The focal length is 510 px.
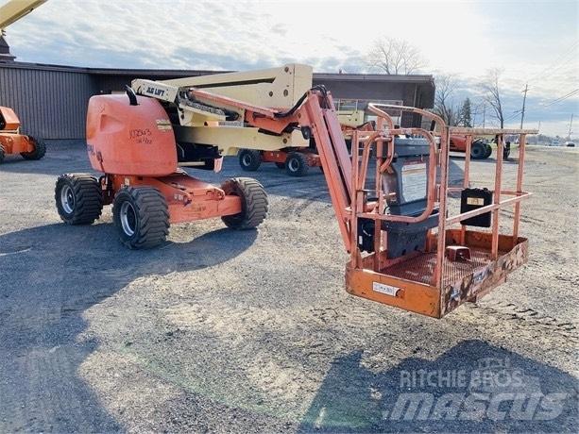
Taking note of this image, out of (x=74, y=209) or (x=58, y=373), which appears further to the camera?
(x=74, y=209)

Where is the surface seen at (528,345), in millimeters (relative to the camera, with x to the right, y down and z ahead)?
(1896, 1023, 4084)

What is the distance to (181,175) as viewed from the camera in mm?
7885

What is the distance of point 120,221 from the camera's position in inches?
273

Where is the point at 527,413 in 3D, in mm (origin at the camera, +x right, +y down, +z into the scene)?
(1472, 1218, 3183)

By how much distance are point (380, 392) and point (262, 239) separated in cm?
432

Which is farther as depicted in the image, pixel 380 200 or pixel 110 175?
pixel 110 175

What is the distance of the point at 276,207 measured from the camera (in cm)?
1027

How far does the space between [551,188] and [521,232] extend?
6.94 metres

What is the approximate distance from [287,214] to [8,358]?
243 inches

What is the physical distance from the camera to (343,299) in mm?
5032

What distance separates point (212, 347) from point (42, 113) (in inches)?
916

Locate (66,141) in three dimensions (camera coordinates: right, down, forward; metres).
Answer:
(-10.68, -3.64, 24.63)

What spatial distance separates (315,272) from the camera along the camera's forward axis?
593 cm

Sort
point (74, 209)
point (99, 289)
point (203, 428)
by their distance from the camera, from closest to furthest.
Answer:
point (203, 428)
point (99, 289)
point (74, 209)

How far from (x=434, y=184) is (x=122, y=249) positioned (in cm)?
453

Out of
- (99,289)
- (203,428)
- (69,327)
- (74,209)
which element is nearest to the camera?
(203,428)

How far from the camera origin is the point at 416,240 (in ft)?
15.4

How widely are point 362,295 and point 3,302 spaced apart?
340 centimetres

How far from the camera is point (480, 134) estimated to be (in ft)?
12.9

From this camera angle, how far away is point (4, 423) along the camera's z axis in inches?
119

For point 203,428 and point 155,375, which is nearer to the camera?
point 203,428

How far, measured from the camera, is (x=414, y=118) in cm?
2479
